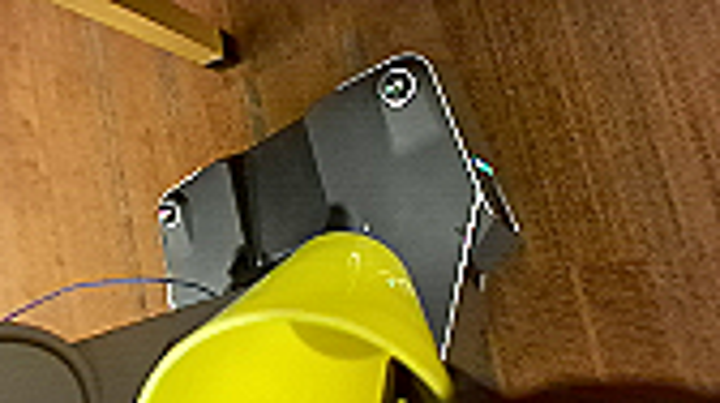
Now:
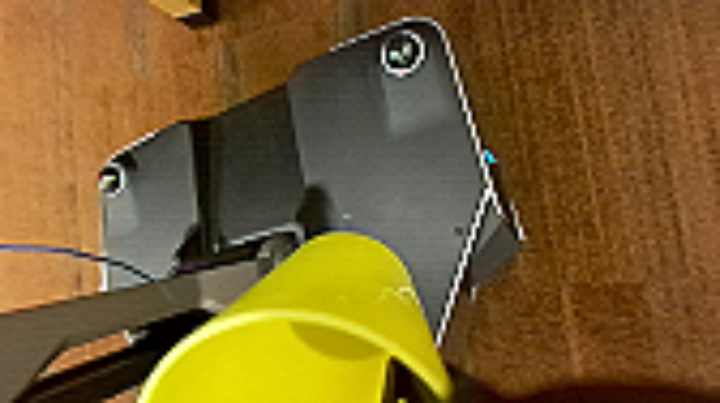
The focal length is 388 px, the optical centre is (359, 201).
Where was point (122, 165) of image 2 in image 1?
[176, 202]
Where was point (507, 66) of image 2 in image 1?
[499, 74]
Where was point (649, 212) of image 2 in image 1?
[643, 193]
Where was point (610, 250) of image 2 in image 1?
[611, 231]
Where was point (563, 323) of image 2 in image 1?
[575, 300]
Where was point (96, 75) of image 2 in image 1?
[138, 119]
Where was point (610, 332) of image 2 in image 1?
[619, 305]
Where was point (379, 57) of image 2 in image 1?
[376, 94]
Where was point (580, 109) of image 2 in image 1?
[569, 106]
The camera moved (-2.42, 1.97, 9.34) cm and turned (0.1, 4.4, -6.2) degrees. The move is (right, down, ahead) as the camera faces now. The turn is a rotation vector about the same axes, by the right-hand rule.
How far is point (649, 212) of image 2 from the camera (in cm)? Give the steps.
Match in image 1: (643, 193)
Lens distortion: small
With the camera's turn undone = (643, 193) rotated by (-0.1, -4.4, 6.2) degrees = (599, 222)
Shift in x = 599 - 649 = -50 px
Pixels from centre = 599 - 359 = 240 px
Depth = (focal length · move right - pixels from centre · move ahead) / shift = (388 · (-2.42) - 240 · 9.34) / (-50) = (-938.96 - 2241.6) / (-50) = -3180.56 / (-50) = 63.6 cm
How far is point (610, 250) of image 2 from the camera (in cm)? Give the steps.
Match in image 1: (611, 231)
Lens distortion: small
With the camera's turn undone = (611, 231) rotated by (-0.1, -4.4, 6.2) degrees = (566, 255)
Shift in x = 566 - 610 = -44 px
Pixels from centre = 566 - 359 = 207 px
Depth = (focal length · move right - pixels from centre · move ahead) / shift = (388 · (-2.42) - 207 · 9.34) / (-44) = (-938.96 - 1933.38) / (-44) = -2872.34 / (-44) = 65.3 cm
